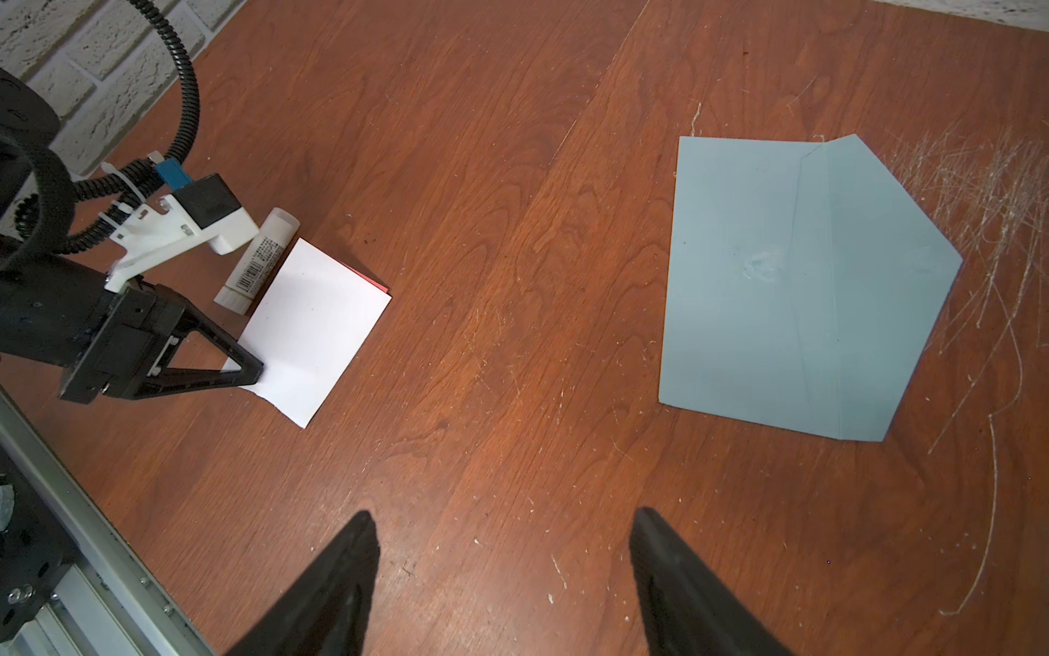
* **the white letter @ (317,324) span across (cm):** 9.8
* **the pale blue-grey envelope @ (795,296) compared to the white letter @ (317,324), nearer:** pale blue-grey envelope
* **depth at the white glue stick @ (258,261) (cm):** 33.5
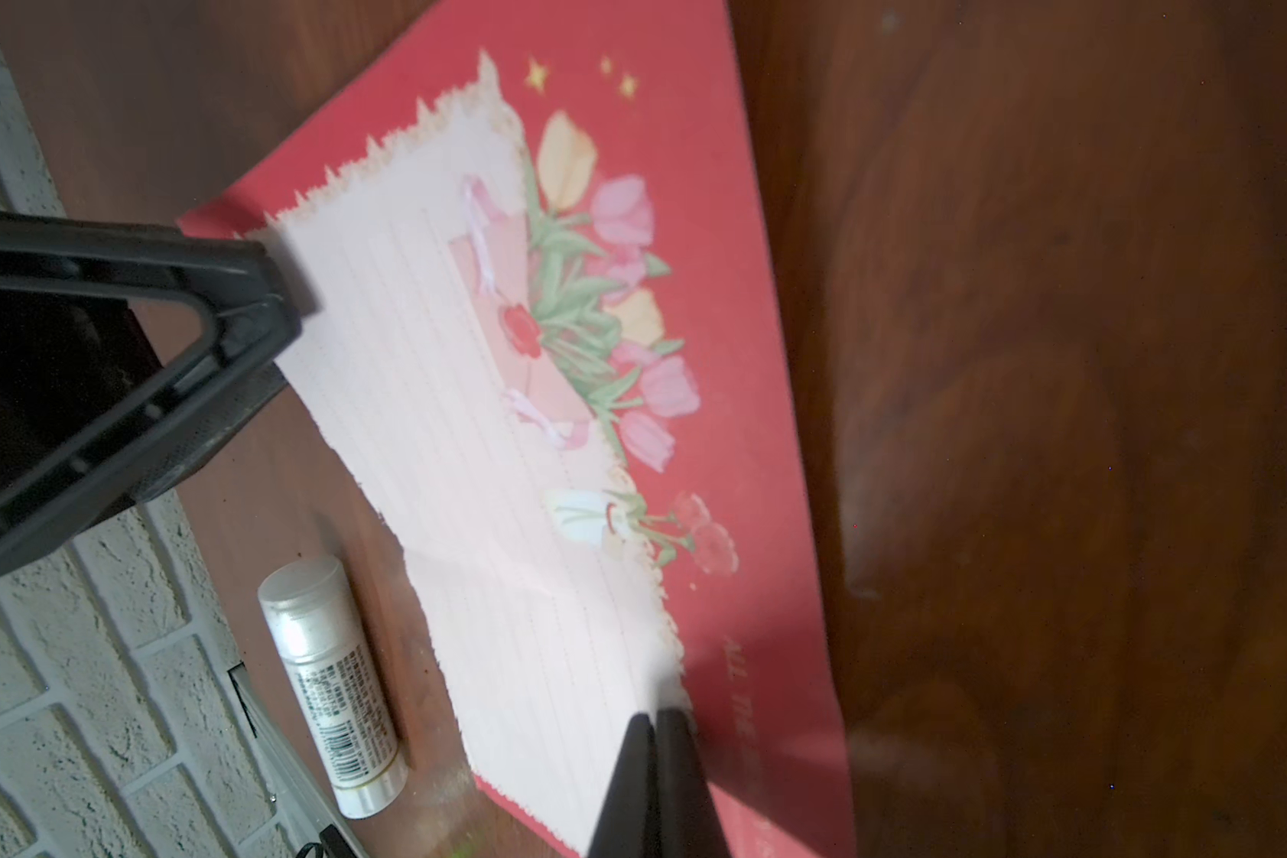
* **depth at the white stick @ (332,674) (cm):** 18.3
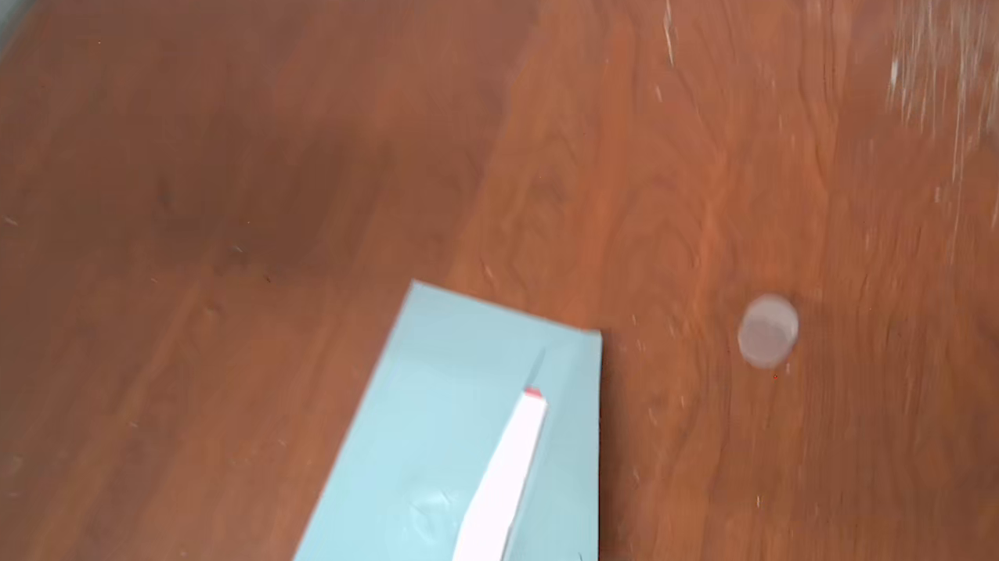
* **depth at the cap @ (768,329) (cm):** 28.0
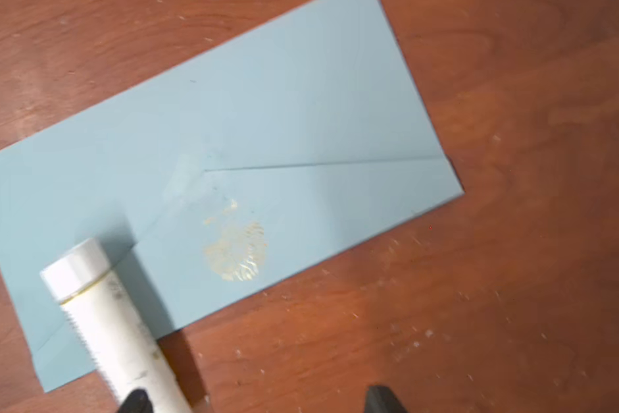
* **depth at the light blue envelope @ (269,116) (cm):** 22.0
